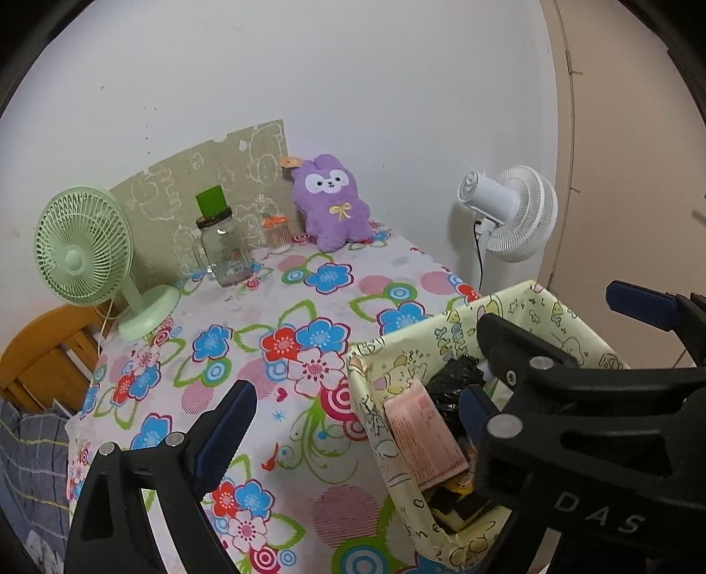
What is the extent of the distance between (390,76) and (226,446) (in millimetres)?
741

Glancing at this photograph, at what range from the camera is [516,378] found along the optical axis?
6.9cm

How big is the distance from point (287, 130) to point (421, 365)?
1.801ft

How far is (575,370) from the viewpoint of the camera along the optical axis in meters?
0.053

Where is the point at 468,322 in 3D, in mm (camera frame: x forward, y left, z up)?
(214, -94, -11)

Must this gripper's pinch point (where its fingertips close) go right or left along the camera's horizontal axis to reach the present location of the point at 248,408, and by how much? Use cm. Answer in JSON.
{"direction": "left", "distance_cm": 4.5}

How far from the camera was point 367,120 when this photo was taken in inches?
21.07

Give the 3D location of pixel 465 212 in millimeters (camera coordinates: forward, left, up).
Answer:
(801, -359, 314)

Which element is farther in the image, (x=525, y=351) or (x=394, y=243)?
(x=394, y=243)

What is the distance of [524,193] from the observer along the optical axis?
1.874 ft

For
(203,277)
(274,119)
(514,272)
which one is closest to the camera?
(274,119)

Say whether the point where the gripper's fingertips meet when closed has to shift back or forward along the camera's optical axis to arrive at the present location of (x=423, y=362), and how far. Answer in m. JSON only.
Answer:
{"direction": "forward", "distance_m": 0.088}

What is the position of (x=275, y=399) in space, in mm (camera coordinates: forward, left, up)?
(281, 90, -101)

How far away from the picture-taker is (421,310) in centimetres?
36.1

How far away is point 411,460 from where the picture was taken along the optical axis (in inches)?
6.77

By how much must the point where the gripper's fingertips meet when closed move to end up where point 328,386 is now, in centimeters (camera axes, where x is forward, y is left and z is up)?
(15.7, 3.0, -5.0)

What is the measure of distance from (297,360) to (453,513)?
246 millimetres

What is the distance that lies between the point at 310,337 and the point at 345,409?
119 mm

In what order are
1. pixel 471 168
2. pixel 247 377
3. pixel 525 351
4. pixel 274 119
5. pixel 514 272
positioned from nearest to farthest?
pixel 525 351 < pixel 247 377 < pixel 274 119 < pixel 471 168 < pixel 514 272

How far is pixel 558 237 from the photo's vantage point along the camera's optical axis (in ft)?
3.051

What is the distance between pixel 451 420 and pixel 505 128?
3.060 ft

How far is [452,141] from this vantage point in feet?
2.098

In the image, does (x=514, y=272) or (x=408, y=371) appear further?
(x=514, y=272)

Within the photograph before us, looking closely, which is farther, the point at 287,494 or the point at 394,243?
the point at 394,243

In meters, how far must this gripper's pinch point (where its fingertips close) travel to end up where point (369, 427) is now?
0.040

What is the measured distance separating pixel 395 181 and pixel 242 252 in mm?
428

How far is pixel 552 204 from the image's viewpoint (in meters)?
0.516
